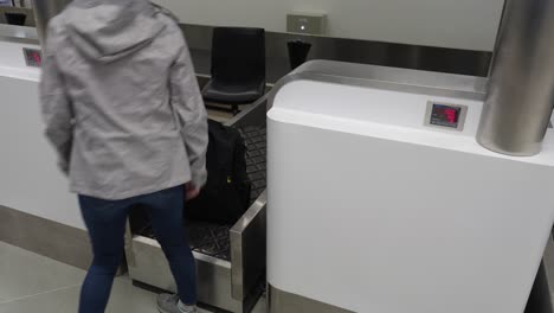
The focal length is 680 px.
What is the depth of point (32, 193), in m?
2.953
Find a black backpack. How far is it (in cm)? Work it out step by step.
Position in the image: (223, 179)
Edges: (217, 222), (230, 127)
Apparent size = √((230 - 217)² + (222 - 127)²) = 96 px
Physical size ≈ 40.2 cm
Distance = focal length · physical size / apparent size = 680 · 40.2 / 96 = 284.8 cm
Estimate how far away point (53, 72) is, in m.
2.214
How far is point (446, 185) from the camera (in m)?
2.217
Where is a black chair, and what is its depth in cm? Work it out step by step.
Position in the image: (236, 68)
Edges: (227, 110), (243, 27)
Apparent size = √((243 - 227)² + (110 - 27)²) = 85 px
Physical size ≈ 54.3 cm
Distance = focal length · physical size / apparent size = 680 · 54.3 / 85 = 434.4 cm
